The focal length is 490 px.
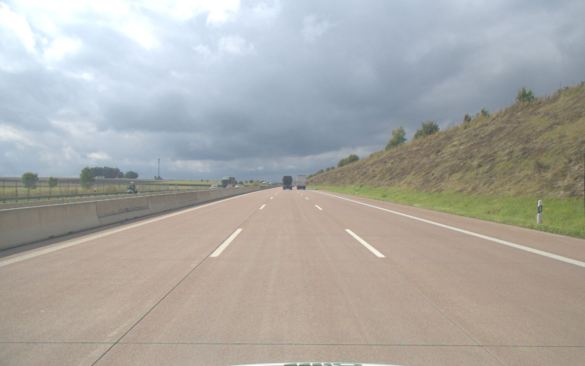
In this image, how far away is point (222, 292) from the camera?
689cm

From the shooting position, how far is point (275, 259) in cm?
982

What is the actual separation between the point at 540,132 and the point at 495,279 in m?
35.9

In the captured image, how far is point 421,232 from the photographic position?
15.5m

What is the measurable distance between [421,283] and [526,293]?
1.49 metres

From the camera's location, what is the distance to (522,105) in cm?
5527

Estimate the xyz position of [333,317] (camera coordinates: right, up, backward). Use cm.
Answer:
(41, -149, -558)

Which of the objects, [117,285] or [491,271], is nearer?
[117,285]

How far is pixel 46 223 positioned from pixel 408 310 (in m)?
10.3

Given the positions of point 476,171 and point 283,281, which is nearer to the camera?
point 283,281

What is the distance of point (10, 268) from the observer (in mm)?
8484

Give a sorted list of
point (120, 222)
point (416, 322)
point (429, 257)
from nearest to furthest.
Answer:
1. point (416, 322)
2. point (429, 257)
3. point (120, 222)

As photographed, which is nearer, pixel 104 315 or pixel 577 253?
pixel 104 315

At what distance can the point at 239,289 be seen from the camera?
7.00 meters

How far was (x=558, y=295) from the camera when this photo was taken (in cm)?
695

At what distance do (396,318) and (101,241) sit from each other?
913cm

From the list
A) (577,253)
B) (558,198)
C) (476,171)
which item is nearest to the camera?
(577,253)

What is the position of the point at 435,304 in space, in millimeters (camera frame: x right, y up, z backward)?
(1769, -1518, -6295)

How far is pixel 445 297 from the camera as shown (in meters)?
6.66

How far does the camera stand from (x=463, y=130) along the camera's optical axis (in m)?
71.2

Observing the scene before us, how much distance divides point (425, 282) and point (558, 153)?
28413 mm

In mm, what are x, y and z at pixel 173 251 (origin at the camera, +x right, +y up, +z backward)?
(-2703, -1475, -10715)

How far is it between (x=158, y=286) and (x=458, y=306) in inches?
165
